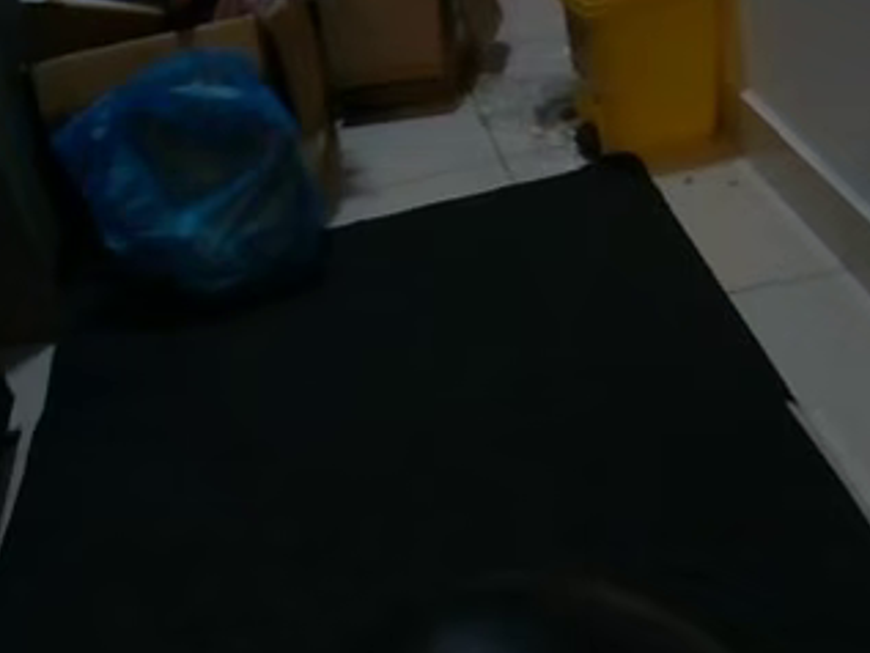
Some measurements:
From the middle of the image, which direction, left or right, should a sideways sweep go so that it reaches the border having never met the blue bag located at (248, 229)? right
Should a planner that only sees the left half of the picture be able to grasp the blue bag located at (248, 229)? yes
